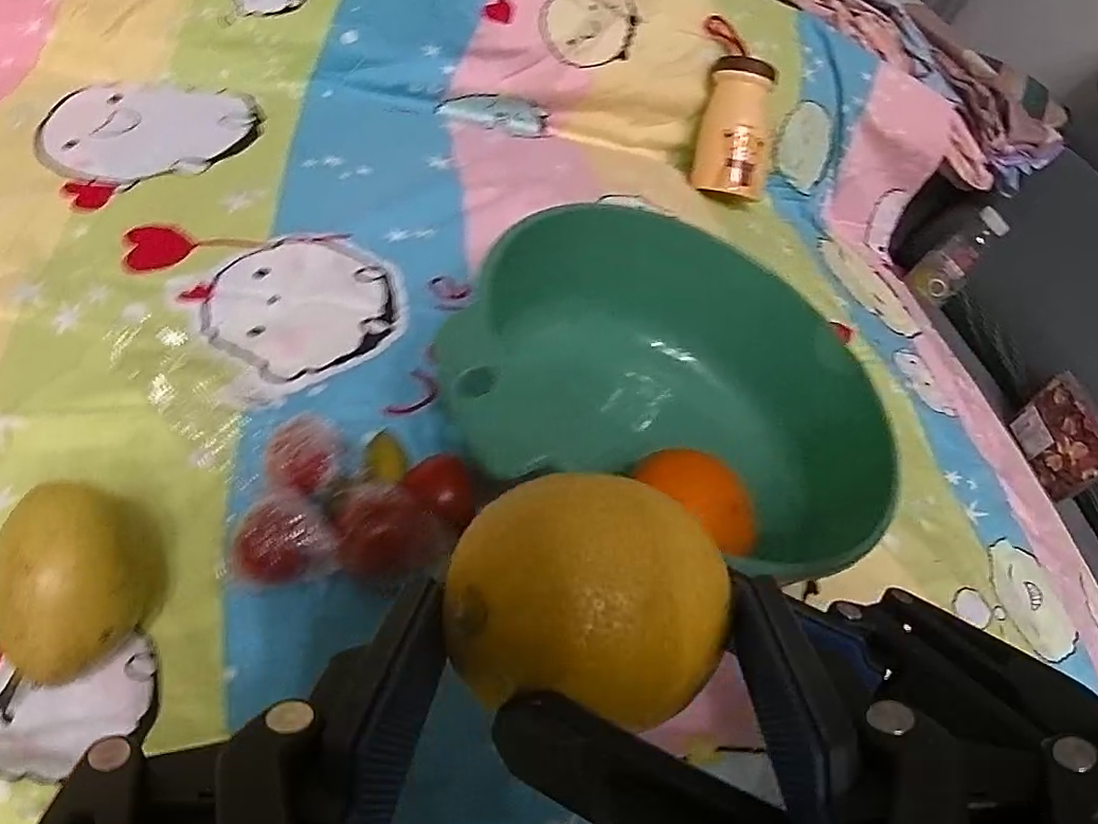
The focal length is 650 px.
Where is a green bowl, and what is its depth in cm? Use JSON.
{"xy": [614, 335], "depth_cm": 35.6}
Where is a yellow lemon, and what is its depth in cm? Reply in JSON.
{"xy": [591, 588], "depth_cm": 10.1}
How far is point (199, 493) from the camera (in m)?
0.212
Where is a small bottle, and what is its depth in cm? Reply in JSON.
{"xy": [733, 148], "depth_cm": 55.1}
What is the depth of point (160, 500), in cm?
20.1
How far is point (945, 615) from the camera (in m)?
0.154
